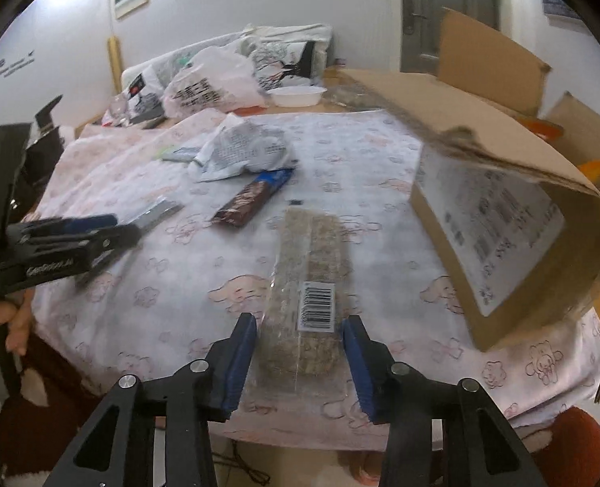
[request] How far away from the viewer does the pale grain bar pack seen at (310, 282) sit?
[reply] 14.0 centimeters
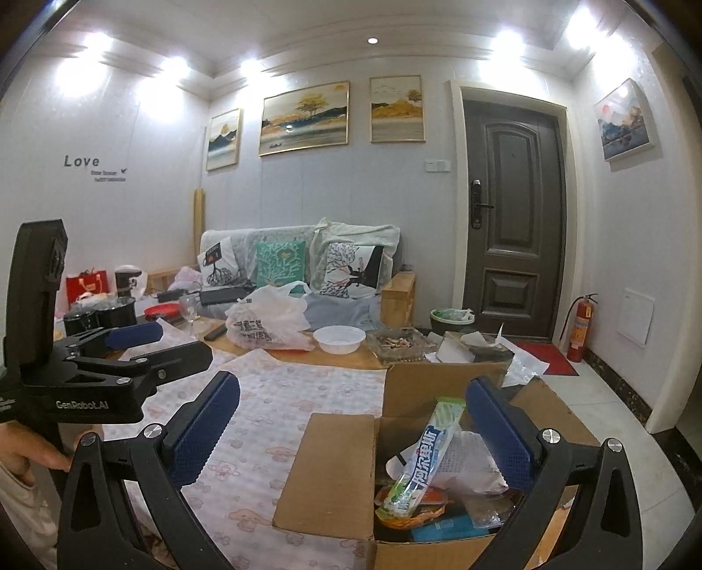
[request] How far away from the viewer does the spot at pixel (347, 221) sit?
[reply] 192.7 centimeters
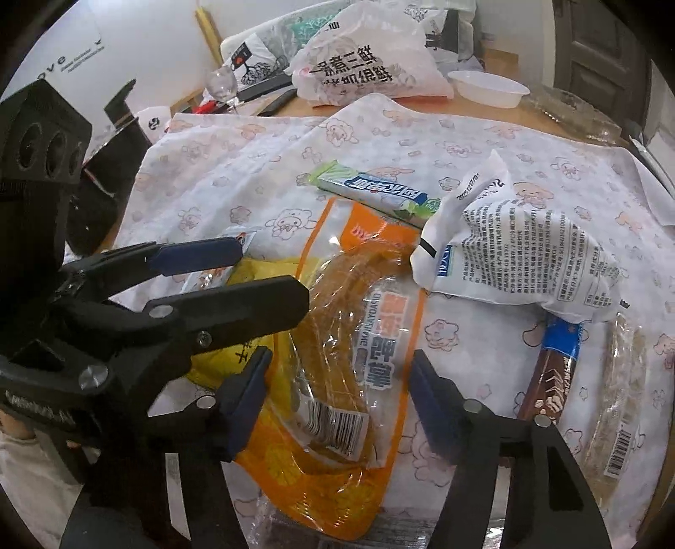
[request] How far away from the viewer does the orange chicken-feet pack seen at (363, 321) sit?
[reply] 12.9 centimeters
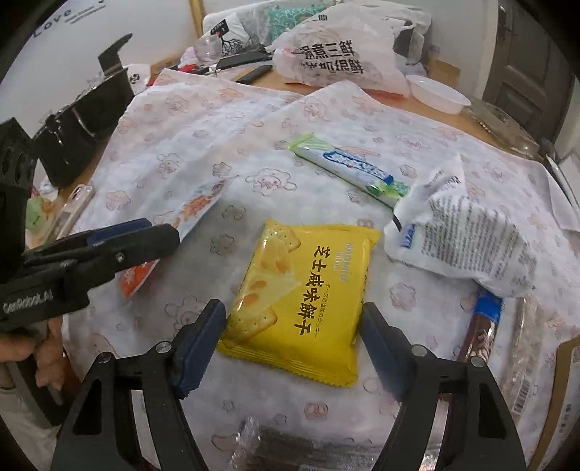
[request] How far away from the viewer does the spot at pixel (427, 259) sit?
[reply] 13.3 centimeters
